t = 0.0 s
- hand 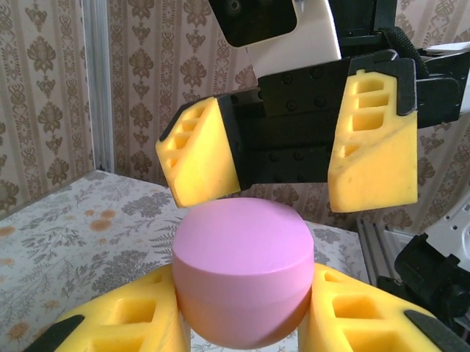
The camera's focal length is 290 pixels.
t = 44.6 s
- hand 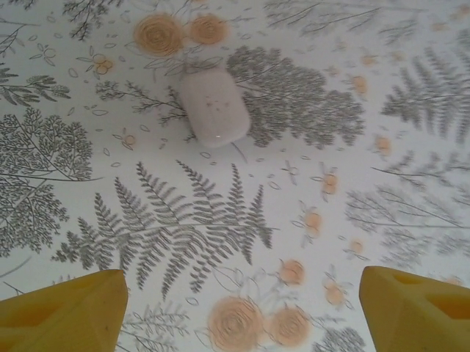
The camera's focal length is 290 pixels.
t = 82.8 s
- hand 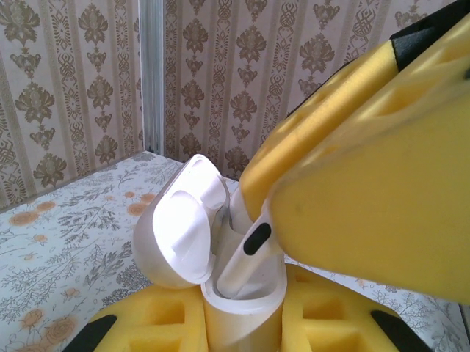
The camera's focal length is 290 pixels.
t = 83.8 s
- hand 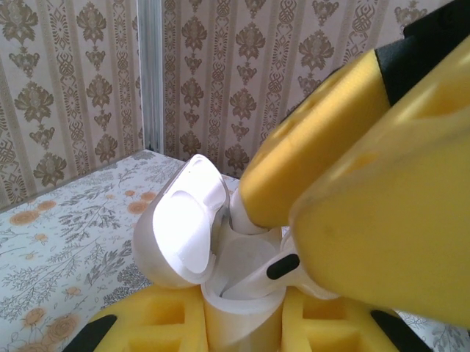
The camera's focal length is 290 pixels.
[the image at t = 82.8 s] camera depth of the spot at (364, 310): 6.8 centimetres
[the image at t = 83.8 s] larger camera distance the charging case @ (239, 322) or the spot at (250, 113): the spot at (250, 113)
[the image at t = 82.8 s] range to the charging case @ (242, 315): 6.7 centimetres
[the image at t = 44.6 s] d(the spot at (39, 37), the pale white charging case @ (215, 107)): 15.4 centimetres
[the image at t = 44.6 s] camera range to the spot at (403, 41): 27.3 centimetres
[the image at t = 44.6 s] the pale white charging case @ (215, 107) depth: 21.3 centimetres
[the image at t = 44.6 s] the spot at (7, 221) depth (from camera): 20.0 centimetres
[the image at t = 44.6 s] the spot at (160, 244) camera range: 21.1 centimetres
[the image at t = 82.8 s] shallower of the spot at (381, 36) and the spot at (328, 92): the spot at (328, 92)
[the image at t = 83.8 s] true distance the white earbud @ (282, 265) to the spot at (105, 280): 38.5 centimetres
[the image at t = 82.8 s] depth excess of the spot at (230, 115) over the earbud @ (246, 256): 62.5 centimetres
